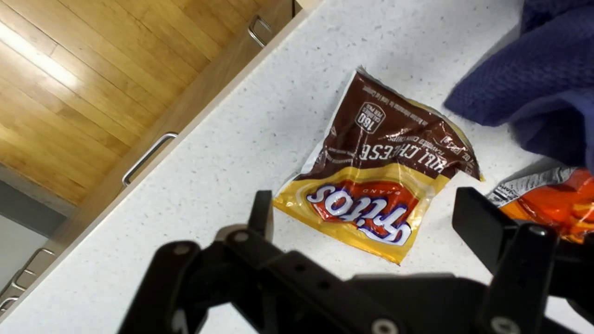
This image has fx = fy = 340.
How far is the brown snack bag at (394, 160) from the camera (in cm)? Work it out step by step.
True span ≈ 12.3 cm
Endpoints: (343, 241), (428, 107)
Span in the image = √((428 - 343)² + (241 - 107)²) = 159 px
Distance = focal length · true span / span in the image = 340 · 12.3 / 159 = 26.3 cm
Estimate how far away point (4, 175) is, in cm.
130.3
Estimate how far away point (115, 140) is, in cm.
122.0
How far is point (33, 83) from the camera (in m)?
1.12
